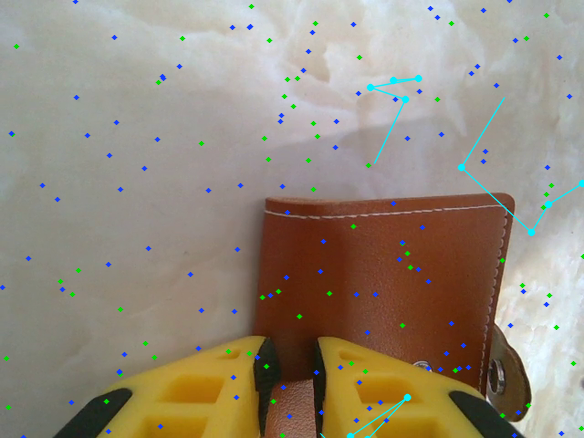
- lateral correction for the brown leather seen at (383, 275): 2.5 cm to the right
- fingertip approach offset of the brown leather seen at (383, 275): 1.1 cm
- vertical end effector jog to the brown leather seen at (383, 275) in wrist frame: 1.7 cm up
